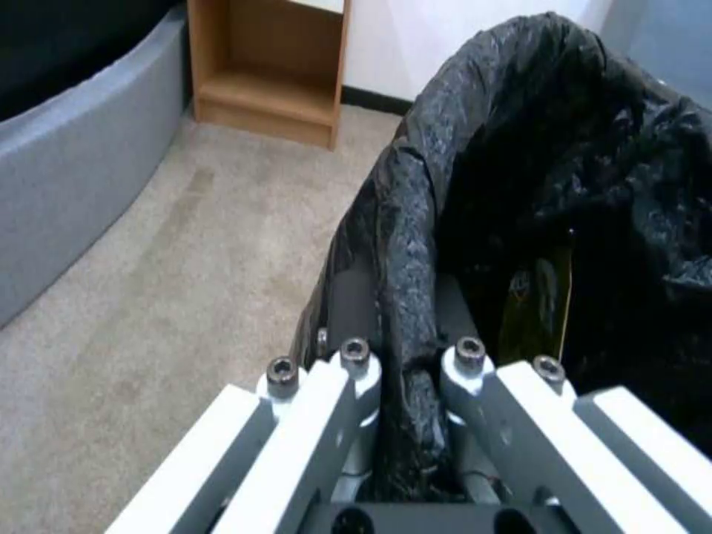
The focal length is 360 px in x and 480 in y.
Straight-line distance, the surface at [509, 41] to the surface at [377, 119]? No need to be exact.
1.18 m

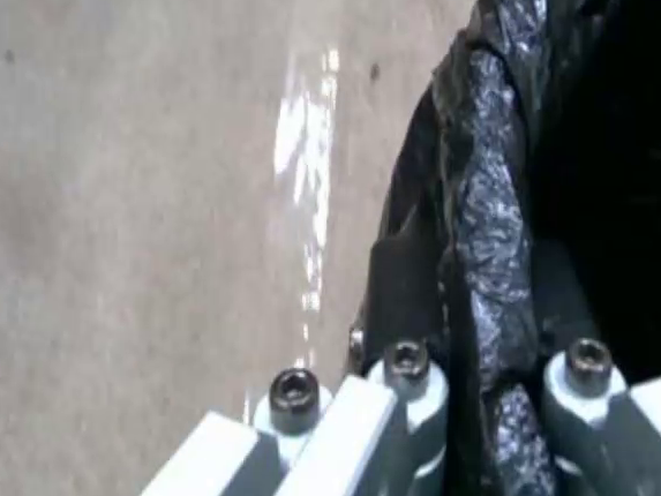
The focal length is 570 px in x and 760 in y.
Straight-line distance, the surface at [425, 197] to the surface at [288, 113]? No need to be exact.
0.35 m

